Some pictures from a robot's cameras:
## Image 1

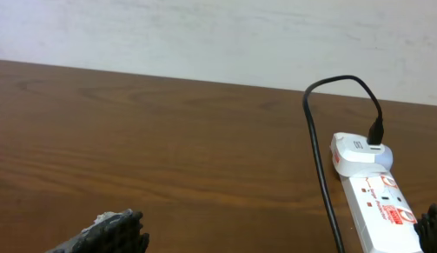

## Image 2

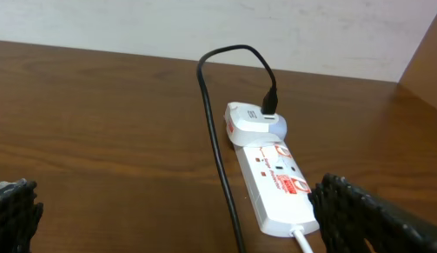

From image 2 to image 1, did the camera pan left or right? Left.
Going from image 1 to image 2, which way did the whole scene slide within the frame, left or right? Left.
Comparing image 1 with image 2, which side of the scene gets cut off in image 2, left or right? Left.
